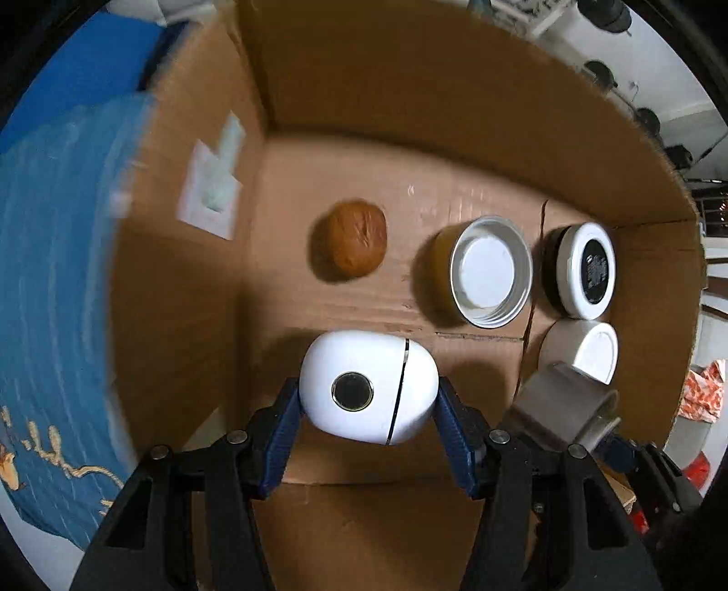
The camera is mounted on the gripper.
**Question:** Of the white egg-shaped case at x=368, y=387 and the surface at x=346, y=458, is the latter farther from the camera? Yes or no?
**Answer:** Yes.

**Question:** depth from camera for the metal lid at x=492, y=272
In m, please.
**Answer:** 0.144 m.

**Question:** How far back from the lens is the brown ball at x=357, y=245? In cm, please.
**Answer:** About 12.5 cm.

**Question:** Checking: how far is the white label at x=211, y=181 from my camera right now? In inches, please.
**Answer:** The white label at x=211, y=181 sits about 3.4 in away.

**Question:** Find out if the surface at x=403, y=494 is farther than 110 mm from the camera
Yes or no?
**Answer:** Yes.

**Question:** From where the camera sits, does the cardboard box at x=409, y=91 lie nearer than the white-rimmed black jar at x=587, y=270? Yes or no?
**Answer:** Yes.

